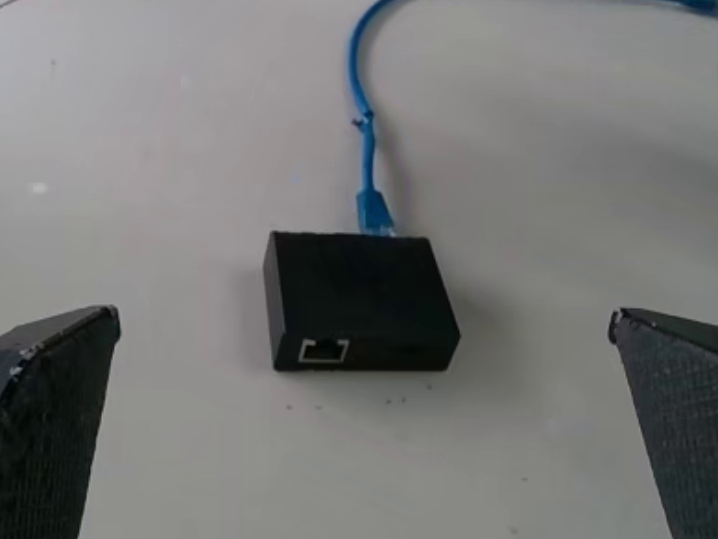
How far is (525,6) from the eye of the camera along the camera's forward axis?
0.448 m

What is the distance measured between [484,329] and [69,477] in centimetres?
18.5

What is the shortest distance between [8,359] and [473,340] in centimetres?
18.8

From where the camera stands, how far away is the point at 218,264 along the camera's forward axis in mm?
247

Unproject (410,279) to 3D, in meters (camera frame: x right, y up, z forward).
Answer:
(0.016, -0.003, 0.233)

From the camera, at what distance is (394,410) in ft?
0.713

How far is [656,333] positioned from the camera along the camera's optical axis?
0.095 meters

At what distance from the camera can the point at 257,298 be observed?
0.240 metres

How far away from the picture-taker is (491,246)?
0.918 ft

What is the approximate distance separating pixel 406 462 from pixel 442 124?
0.587 feet

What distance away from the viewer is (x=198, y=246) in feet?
0.825

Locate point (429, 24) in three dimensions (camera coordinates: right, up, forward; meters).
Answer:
(0.038, 0.135, 0.407)

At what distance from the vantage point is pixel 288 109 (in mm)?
323

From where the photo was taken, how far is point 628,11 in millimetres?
472

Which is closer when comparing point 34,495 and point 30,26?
point 34,495

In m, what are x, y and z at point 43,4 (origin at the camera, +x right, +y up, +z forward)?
(-0.156, 0.131, 0.349)

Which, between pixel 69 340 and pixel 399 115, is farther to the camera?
pixel 399 115

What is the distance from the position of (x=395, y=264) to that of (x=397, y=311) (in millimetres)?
19

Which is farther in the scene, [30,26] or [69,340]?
[30,26]

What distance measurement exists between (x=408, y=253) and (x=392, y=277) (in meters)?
0.014
